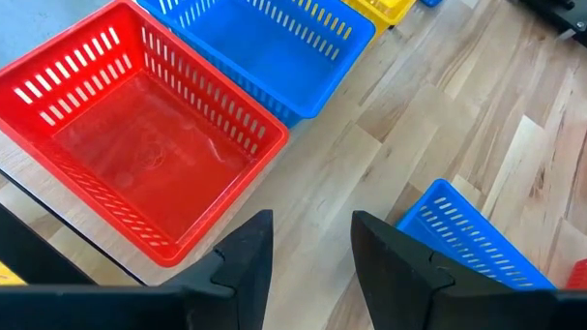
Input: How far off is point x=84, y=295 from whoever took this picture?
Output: 3.3 cm
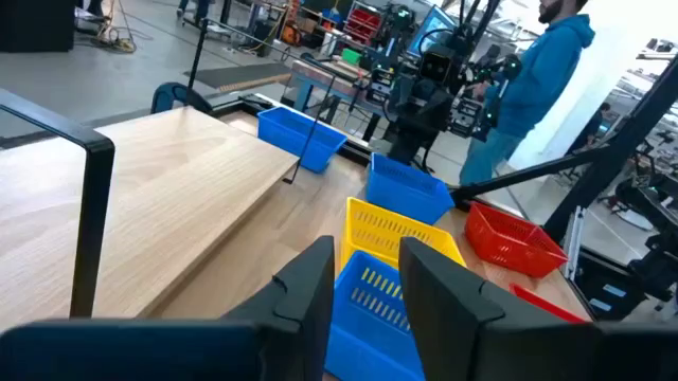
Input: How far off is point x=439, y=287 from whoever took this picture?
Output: 7.4 cm
